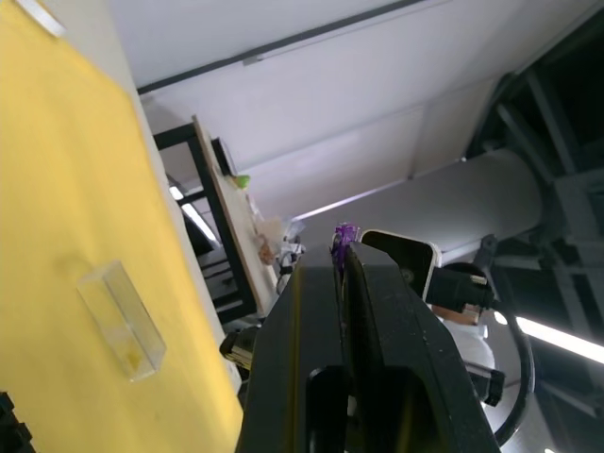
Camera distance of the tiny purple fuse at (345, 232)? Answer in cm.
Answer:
Depth: 10.5 cm.
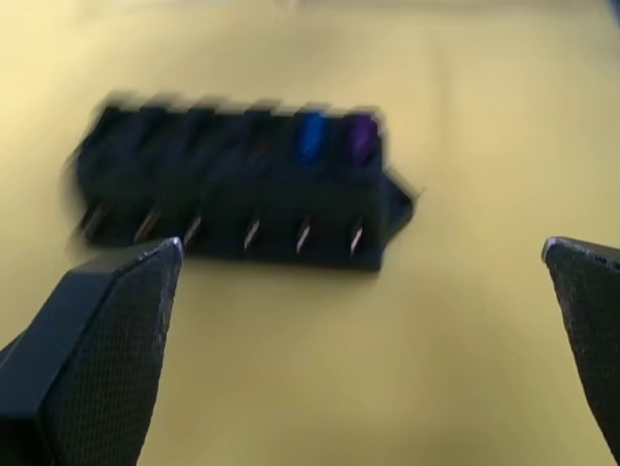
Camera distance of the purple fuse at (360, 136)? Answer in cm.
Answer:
Depth: 15.0 cm.
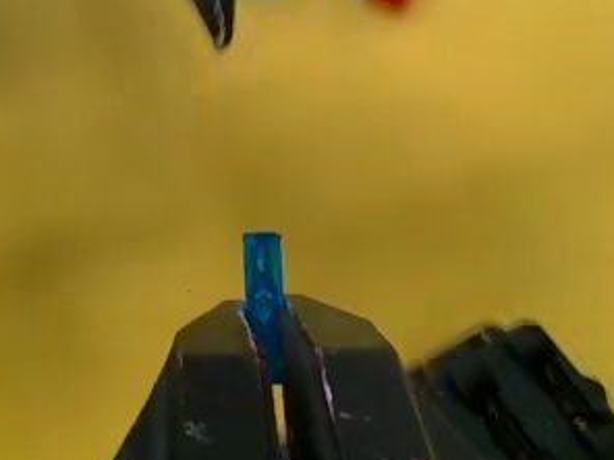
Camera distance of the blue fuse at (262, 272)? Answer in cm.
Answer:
Depth: 10.1 cm.
